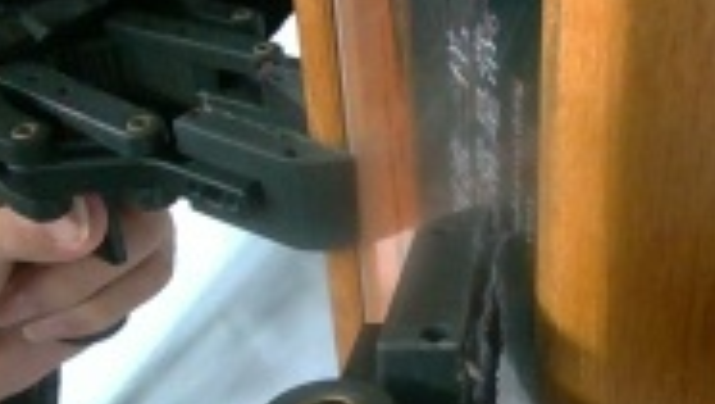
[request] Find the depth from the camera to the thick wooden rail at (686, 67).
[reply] 2.7 inches
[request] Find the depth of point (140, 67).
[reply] 9.6 inches
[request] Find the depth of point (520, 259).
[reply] 3.7 inches
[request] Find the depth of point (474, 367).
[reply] 3.2 inches
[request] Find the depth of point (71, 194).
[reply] 8.3 inches
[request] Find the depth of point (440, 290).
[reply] 3.5 inches
